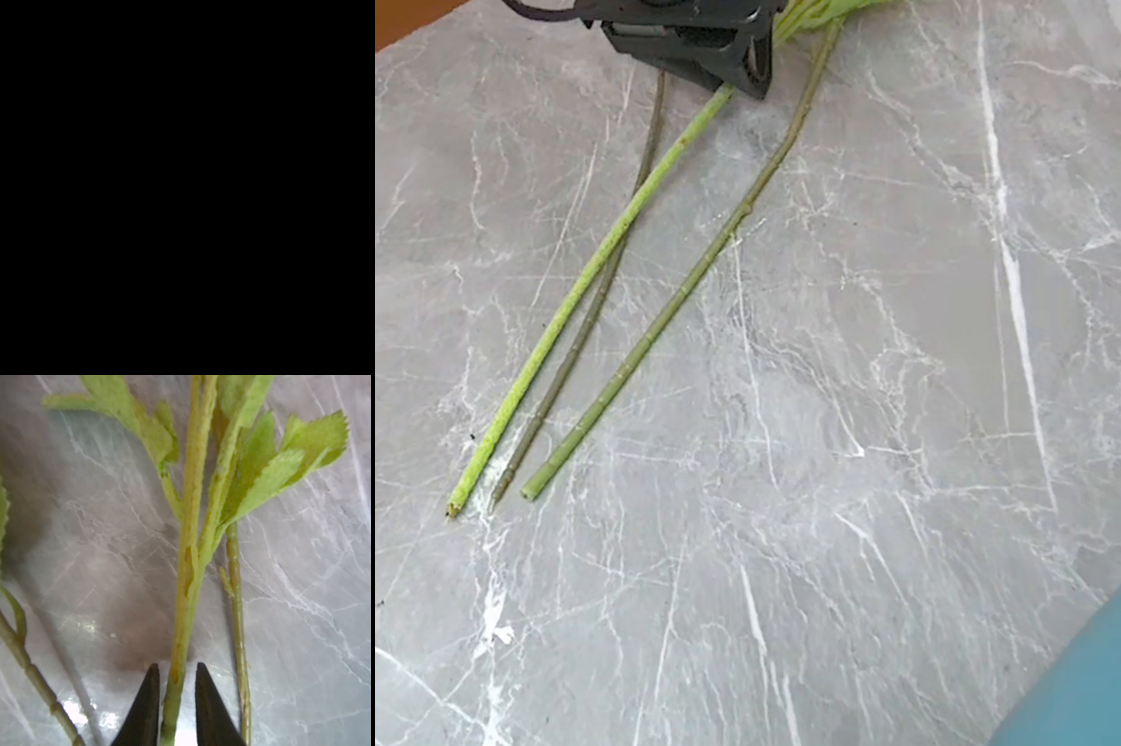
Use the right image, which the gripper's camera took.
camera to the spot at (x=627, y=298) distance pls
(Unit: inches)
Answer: about 16.0 inches
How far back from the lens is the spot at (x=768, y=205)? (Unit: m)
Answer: about 0.440 meters
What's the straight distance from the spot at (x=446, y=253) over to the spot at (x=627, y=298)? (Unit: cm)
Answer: about 10.6 centimeters
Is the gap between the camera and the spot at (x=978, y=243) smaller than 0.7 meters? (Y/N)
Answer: Y
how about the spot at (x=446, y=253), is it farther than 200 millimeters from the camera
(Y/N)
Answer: Y
